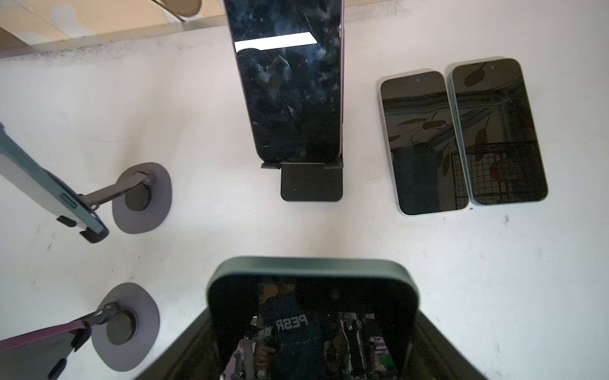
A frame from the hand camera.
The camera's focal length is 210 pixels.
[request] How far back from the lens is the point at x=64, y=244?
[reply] Around 27.2 centimeters.
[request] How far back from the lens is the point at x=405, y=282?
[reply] Around 6.4 centimeters.
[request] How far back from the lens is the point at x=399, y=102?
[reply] Around 24.2 centimeters.
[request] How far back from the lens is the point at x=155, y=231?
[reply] Around 26.1 centimeters.
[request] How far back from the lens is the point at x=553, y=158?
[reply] Around 22.3 centimeters.
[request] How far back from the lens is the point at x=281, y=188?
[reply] Around 24.6 centimeters.
